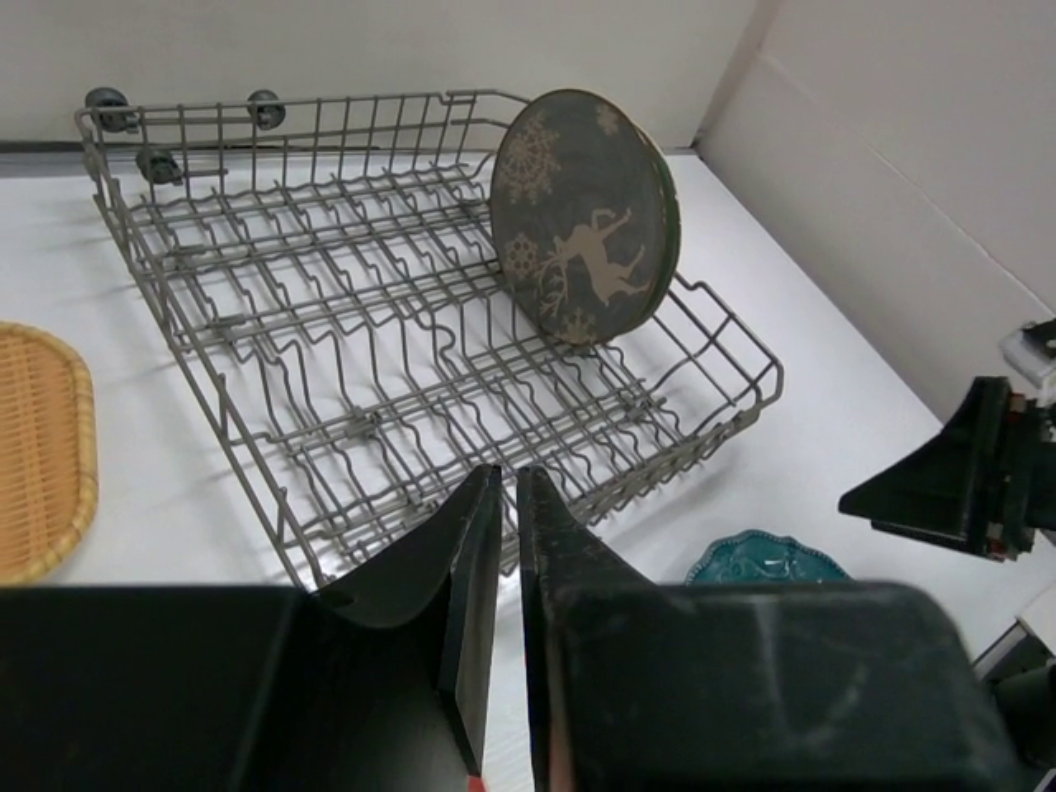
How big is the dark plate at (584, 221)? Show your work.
Physical span ≈ 20.6 cm
Edge pixels: (553, 92), (614, 335)
Span in the image = √((614 - 553)² + (335 - 92)²) = 251 px
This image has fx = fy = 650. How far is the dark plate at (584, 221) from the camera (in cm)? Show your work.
Distance from the camera = focal length · physical span / span in the image = 650 · 20.6 / 251 = 53.3 cm
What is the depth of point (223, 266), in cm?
53.9
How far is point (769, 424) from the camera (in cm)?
65.1
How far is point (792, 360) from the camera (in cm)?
73.3
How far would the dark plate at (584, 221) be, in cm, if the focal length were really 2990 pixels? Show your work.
Distance from the camera = focal length · physical span / span in the image = 2990 · 20.6 / 251 = 245.4 cm
